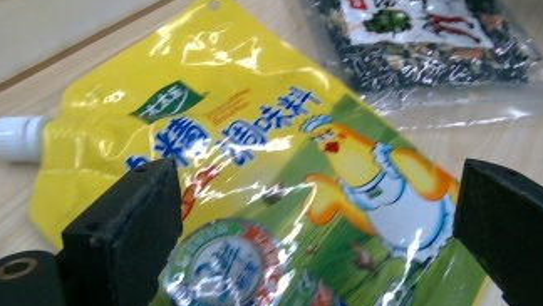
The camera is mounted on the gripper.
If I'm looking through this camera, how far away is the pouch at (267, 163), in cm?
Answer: That's 15.5 centimetres.
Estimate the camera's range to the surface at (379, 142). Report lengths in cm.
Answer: Roughly 16.9 centimetres from the viewpoint.
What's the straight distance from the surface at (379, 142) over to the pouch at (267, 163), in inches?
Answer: Best guess: 2.2 inches.
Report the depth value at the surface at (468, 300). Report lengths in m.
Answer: About 0.133 metres.
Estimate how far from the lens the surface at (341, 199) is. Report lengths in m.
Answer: That's 0.146 metres.
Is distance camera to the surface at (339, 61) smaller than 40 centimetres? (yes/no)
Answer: yes
